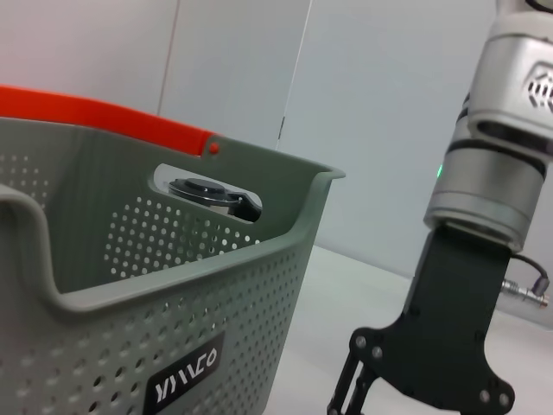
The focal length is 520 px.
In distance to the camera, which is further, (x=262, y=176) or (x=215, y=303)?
(x=262, y=176)

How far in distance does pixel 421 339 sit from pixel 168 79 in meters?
0.456

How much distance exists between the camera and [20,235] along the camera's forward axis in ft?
0.442

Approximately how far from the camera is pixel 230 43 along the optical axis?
736 millimetres

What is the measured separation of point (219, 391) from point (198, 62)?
1.632 ft

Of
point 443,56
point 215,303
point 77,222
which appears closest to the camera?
point 215,303

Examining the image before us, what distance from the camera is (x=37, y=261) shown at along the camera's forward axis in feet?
0.457

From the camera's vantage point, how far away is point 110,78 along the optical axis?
0.546 metres

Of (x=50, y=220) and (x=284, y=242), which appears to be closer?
(x=284, y=242)

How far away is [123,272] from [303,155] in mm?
534

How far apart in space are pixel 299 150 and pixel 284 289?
64.1cm

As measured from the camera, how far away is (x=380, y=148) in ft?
2.894

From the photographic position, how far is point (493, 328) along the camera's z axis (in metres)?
0.708

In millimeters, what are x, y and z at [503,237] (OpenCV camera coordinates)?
(125, 14, 287)

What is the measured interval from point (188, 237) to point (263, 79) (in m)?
0.471

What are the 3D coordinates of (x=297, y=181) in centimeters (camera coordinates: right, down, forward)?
(2.0, -2.3, 39.4)

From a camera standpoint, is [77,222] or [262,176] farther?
[77,222]

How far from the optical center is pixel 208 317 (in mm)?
239

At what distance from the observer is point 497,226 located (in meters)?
0.284

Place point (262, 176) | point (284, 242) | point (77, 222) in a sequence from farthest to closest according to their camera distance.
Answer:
1. point (77, 222)
2. point (262, 176)
3. point (284, 242)

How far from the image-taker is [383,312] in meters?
0.670

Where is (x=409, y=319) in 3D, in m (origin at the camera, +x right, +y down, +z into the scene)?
(0.078, 0.061, 0.297)

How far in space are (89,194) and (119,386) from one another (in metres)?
0.301
